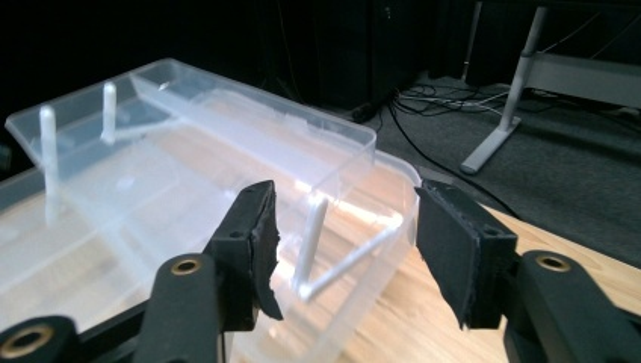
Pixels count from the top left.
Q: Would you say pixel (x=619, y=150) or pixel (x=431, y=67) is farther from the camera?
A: Pixel (x=431, y=67).
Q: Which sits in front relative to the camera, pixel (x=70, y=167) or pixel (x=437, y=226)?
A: Pixel (x=437, y=226).
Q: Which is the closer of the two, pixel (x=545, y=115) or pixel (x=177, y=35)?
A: Pixel (x=177, y=35).
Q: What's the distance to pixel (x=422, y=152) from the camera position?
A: Roughly 5.1 feet.
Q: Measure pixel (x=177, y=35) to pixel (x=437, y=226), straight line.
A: Roughly 4.5 feet.
